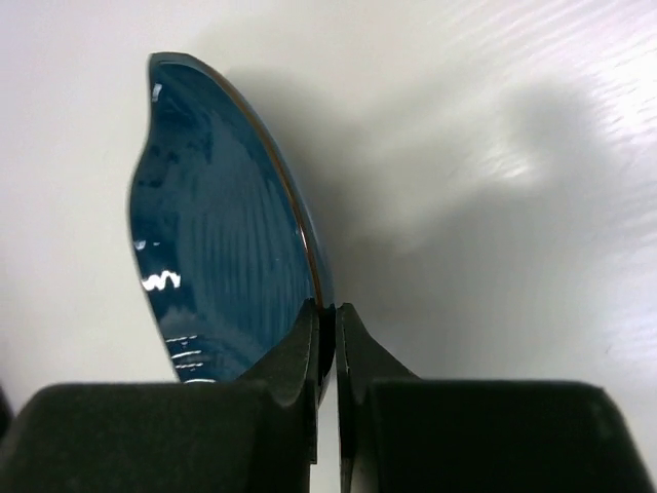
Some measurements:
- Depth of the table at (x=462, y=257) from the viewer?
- About 6.7 inches from the camera.
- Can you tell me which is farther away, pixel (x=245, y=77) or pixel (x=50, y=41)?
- Pixel (x=50, y=41) is further away.
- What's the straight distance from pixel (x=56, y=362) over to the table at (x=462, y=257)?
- ~14.7 inches
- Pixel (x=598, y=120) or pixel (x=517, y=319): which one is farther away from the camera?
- That's pixel (x=517, y=319).
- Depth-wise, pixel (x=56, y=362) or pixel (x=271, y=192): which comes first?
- Pixel (x=271, y=192) is in front.
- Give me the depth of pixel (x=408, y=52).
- Looks like 6.4 inches.
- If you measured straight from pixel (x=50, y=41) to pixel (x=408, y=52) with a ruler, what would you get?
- ~9.8 inches
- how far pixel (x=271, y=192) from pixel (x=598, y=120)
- About 4.9 inches, straight-line.
